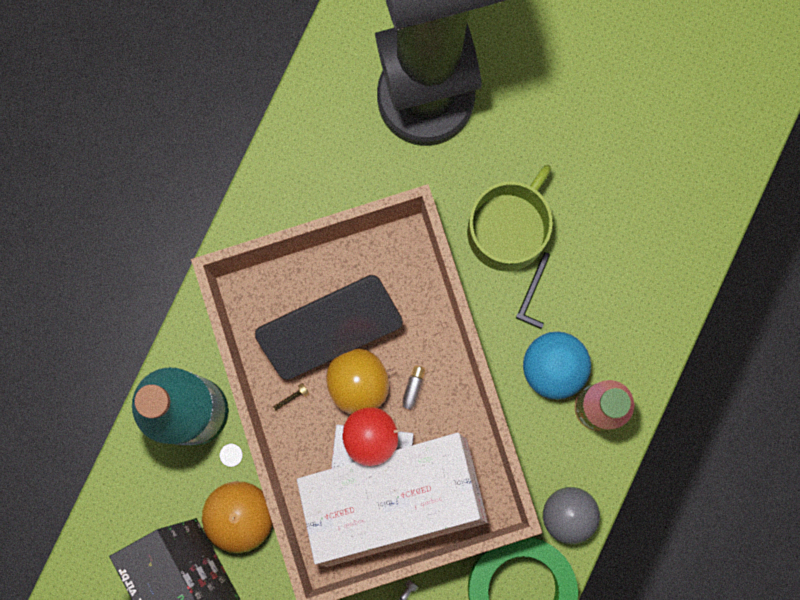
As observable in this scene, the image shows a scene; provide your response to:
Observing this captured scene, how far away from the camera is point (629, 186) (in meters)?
1.778

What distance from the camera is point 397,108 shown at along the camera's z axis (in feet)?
5.271

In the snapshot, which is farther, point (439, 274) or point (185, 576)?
point (439, 274)

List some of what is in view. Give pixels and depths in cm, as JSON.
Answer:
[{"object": "ball", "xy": [571, 515], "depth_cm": 168.0}, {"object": "coin", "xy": [231, 455], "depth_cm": 174.7}]

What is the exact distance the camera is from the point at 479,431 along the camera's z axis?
1748mm

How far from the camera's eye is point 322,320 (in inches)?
66.30

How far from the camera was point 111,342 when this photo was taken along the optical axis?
96.15 inches

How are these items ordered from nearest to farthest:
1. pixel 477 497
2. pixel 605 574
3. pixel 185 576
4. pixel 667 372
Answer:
pixel 185 576, pixel 477 497, pixel 667 372, pixel 605 574

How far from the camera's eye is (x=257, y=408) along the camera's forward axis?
175.1 cm

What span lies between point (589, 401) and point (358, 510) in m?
0.267

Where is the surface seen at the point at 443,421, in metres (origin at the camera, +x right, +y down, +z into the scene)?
(0.048, 0.134, 1.749)

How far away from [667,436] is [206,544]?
0.951 metres

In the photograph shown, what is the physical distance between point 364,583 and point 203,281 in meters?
0.353

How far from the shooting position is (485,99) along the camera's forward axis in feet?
5.867

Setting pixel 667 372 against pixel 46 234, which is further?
pixel 46 234

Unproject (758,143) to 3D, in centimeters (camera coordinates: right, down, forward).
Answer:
(40.4, -17.6, 178.2)

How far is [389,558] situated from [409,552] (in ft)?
0.075

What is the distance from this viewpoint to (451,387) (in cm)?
175.3
